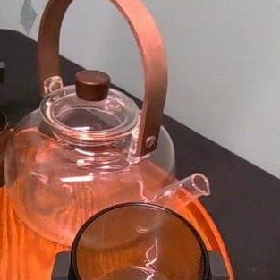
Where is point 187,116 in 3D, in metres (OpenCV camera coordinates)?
(0.064, -0.033, 0.488)

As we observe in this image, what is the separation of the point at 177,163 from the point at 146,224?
213mm

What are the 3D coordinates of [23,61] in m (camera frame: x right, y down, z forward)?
(-0.207, -0.138, 0.626)

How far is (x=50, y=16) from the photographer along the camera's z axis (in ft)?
0.898

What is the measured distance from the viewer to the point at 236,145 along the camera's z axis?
439mm

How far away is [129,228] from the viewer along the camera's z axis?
193 millimetres

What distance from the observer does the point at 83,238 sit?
0.176 metres

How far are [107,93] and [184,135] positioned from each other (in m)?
0.209

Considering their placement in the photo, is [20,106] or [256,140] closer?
[256,140]

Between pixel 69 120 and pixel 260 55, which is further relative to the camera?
pixel 260 55

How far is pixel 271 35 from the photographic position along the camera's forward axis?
0.372 metres

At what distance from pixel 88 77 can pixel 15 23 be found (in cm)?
62.8

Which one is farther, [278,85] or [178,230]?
[278,85]

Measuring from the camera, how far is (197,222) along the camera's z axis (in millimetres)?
312

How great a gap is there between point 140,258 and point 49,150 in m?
0.106

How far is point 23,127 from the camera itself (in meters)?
0.283

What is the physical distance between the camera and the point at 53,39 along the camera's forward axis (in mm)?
291
